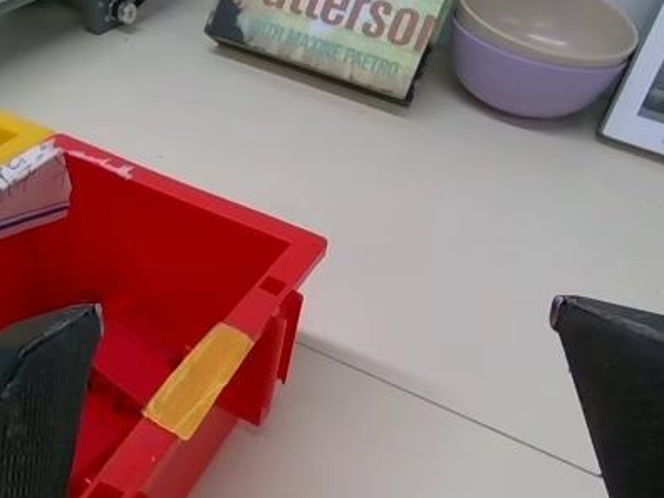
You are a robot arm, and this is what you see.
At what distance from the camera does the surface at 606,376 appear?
Roughly 93 millimetres
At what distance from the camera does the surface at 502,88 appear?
Roughly 534 millimetres
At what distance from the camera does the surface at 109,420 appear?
Roughly 248 millimetres
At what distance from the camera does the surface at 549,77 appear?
Roughly 514 millimetres
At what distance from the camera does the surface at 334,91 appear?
Roughly 540 millimetres
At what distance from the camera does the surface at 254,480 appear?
Roughly 257 millimetres
